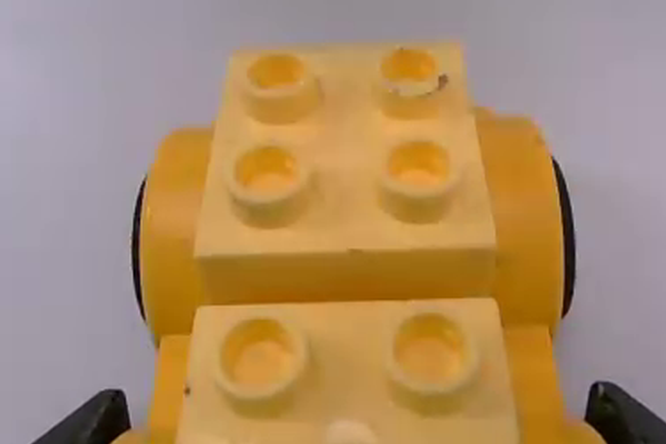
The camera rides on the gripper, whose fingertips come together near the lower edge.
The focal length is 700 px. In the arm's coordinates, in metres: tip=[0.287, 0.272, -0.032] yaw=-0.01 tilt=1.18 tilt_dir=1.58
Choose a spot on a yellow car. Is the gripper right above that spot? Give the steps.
Yellow car: at (345, 272)
Where the gripper would land: (360, 426)
Gap right in the image ≈ 0.000 m
Gap up in the image ≈ 0.004 m
Image right, in the arm's axes = (cos(yaw), sin(yaw)) = (cos(-0.01), sin(-0.01)) = (1.000, -0.010)
Image up, in the arm's axes = (-sin(yaw), cos(yaw)) = (0.010, 1.000)
Move = gap right × image right + gap up × image up = 0.000 × (1.000, -0.010) + 0.004 × (0.010, 1.000) = (0.000, 0.004) m
New position = tip + move = (0.287, 0.272) + (0.000, 0.004) = (0.287, 0.276) m
Distance to move = √(0.000² + 0.004²) = 0.004 m
Lined up (within 0.02 m)? 0.004 < 0.02, so yes
